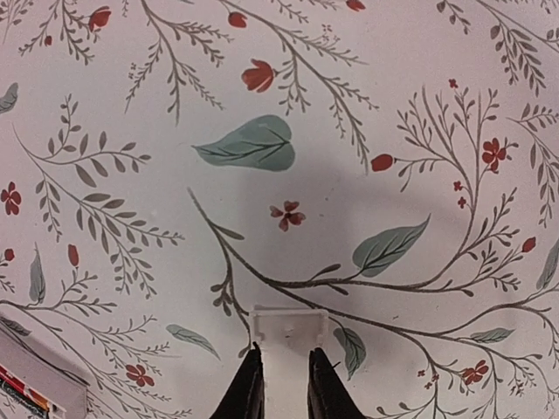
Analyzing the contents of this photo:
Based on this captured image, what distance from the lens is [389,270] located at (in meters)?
0.104

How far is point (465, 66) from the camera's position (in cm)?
9.4

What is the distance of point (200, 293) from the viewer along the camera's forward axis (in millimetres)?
106

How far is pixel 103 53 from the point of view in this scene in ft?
0.310

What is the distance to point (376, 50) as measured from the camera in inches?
3.71

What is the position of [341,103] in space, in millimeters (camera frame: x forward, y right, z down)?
(97, 21, -36)

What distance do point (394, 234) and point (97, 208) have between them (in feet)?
0.373

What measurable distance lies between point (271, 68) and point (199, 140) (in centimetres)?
3.5

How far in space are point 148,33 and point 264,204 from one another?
0.081 m

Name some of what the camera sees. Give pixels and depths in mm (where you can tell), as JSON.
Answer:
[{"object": "remote", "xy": [31, 384]}, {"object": "plain white cover strip", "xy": [286, 335], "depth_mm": 108}]

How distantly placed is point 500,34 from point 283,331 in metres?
0.157

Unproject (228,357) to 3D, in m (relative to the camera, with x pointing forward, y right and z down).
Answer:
(0.110, -0.021, 0.061)

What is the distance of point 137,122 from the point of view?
98 mm

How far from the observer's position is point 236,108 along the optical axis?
0.320 ft

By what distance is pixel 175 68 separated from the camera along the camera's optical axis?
0.096 m
